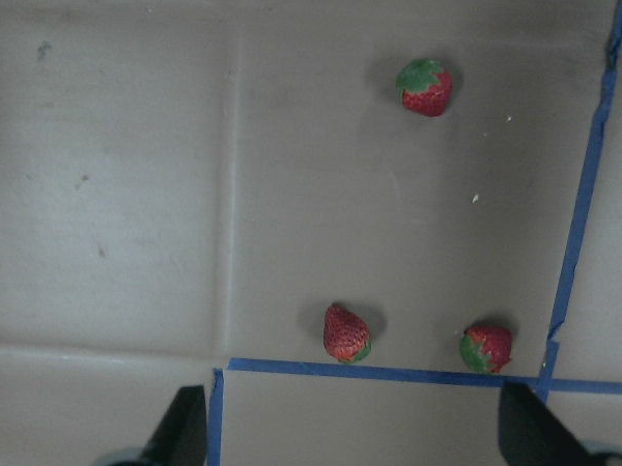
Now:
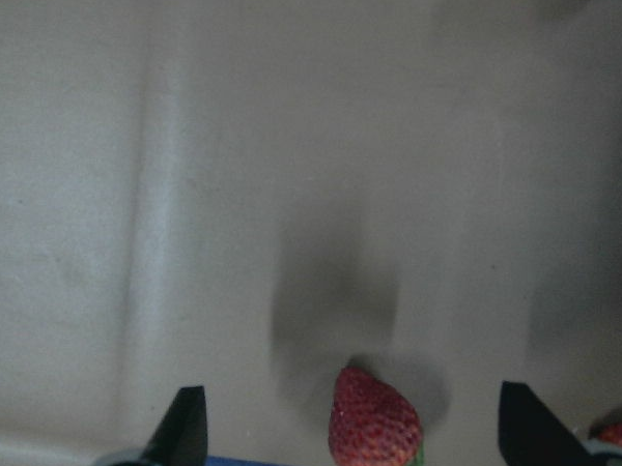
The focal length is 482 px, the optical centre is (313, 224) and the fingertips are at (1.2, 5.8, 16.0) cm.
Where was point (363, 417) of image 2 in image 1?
[338, 327]
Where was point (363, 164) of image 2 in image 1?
[330, 204]
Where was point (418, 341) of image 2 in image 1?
[366, 290]
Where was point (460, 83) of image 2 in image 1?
[374, 161]
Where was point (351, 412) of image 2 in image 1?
[333, 326]
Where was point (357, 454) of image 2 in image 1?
[336, 344]
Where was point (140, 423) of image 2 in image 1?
[225, 344]
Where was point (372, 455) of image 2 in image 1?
[343, 344]
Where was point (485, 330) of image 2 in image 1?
[401, 282]
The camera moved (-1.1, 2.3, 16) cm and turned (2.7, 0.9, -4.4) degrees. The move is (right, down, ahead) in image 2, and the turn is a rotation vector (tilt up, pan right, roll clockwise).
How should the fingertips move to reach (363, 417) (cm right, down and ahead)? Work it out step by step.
Match in image 1: (338, 327)
Lens distortion: small
Without the rotation = (338, 327) rotated by (-2.7, -0.9, 4.4) degrees = (322, 352)
Parallax in y = 352 - 417 = -65 px
Pixels from centre = 352 - 224 = 128 px
Depth = (focal length × move down - pixels from centre × move ahead) / parallax = (482 × 2.3 - 128 × 16) / (-65) = (1108.6 - 2048) / (-65) = -939.4 / (-65) = 14.5 cm
Right of the camera = (x - centre x) × depth / focal length = (363 - 313) × 14.5 / 482 = 1.5 cm
Down from the camera = (y - centre y) × depth / focal length = (417 - 224) × 14.5 / 482 = 5.8 cm
From the fingertips = (right, down, depth) - fingertips = (1.5, 5.8, 14.5) - (1.2, 5.8, 16.0) = (0.3, 0.0, -1.5) cm
Is that point where the fingertips would close? yes
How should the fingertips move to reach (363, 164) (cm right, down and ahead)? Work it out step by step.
Match in image 1: (330, 204)
Lens distortion: small
Without the rotation = (330, 204) rotated by (-2.7, -0.9, 4.4) degrees = (323, 228)
Parallax in y = 228 - 164 = 64 px
Pixels from centre = 228 - 224 = 4 px
Depth = (focal length × move down - pixels from centre × move ahead) / parallax = (482 × 2.3 - 4 × 16) / 64 = (1108.6 - 64) / 64 = 1044.6 / 64 = 16.3 cm
Right of the camera = (x - centre x) × depth / focal length = (363 - 313) × 16.3 / 482 = 1.7 cm
Down from the camera = (y - centre y) × depth / focal length = (164 - 224) × 16.3 / 482 = -2.0 cm
From the fingertips = (right, down, depth) - fingertips = (1.7, -2.0, 16.3) - (1.2, 5.8, 16.0) = (0.5, -7.8, 0.3) cm
Is that point where the fingertips would close? no
